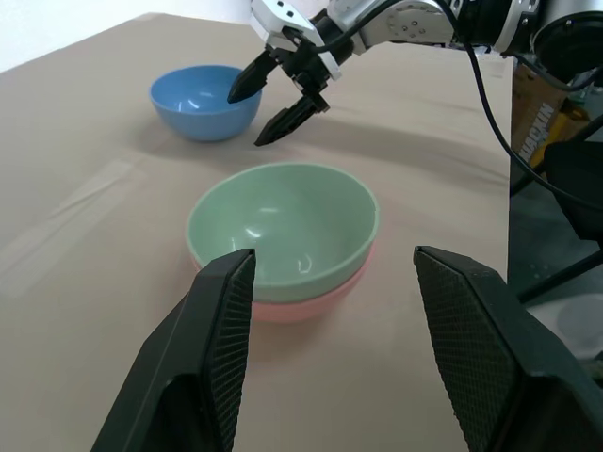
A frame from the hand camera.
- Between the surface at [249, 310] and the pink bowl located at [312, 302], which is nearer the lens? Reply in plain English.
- Looking at the pink bowl located at [312, 302] and the surface at [249, 310], what sits nearer the lens is the surface at [249, 310].
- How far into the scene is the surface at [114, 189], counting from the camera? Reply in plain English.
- By my estimate, the surface at [114, 189] is 39.0 cm from the camera.
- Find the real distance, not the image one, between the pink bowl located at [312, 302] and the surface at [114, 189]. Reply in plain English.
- The Euclidean distance from the pink bowl located at [312, 302] to the surface at [114, 189] measures 27.1 cm.
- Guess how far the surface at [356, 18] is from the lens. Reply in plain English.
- In camera coordinates, the surface at [356, 18] has a depth of 35.6 cm.
